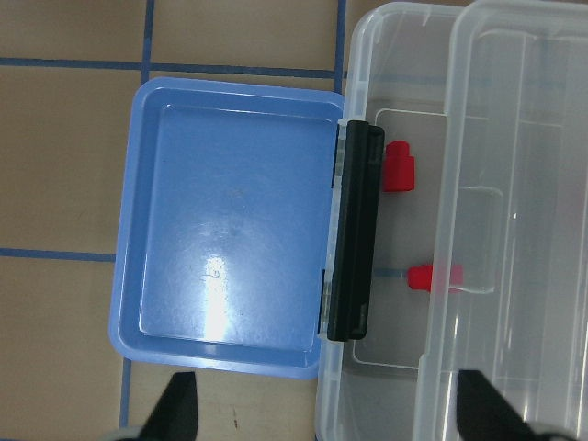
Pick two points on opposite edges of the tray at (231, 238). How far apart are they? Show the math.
Real size ~ 33.4 cm
Opposite edges: (211, 368), (238, 84)
Size in pixels = sqrt((238 - 211)**2 + (368 - 84)**2) = 285 px
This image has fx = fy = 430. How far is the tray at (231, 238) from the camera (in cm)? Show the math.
Distance from the camera = focal length * real size / size in pixels = 430 * 33.4 / 285 = 50.4 cm
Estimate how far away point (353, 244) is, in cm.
34.8
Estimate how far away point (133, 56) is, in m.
0.534
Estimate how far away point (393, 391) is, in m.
0.477
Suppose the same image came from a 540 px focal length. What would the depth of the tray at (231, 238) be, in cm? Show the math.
Distance from the camera = focal length * real size / size in pixels = 540 * 33.4 / 285 = 63.3 cm
